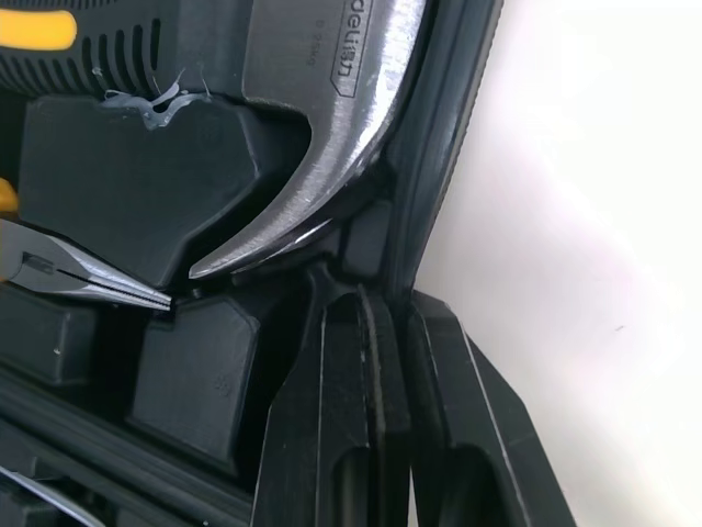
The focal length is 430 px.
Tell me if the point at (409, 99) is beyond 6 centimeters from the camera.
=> yes
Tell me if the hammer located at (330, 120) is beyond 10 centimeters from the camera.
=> no
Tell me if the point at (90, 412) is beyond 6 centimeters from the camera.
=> yes
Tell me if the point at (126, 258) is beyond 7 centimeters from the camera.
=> yes
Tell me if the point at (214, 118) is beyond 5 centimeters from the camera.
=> yes
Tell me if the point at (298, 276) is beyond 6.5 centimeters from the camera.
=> yes
